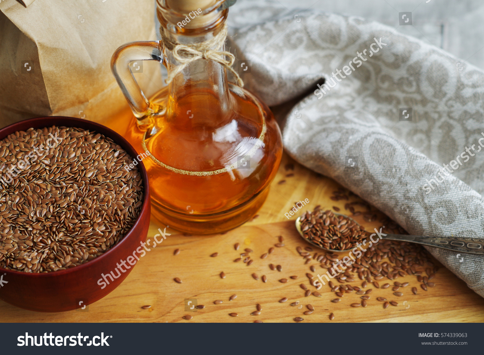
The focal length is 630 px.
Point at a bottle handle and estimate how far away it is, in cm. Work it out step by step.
Position in the image: (129, 78)
Edges: (134, 42), (139, 124)
Size in the image = sqrt((139 - 134)^2 + (124 - 42)^2) = 82 px
True size ≈ 4.7 cm
Depth = focal length * true size / size in the image = 630 * 4.7 / 82 = 36.1 cm
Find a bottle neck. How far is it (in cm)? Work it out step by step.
Position in the image: (197, 83)
Edges: (191, 31), (200, 125)
Size in the image = sqrt((200 - 191)^2 + (125 - 31)^2) = 94 px
True size ≈ 5.3 cm
Depth = focal length * true size / size in the image = 630 * 5.3 / 94 = 35.5 cm
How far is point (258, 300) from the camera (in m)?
0.379
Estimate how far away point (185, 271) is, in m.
0.389
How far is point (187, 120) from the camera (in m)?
0.361
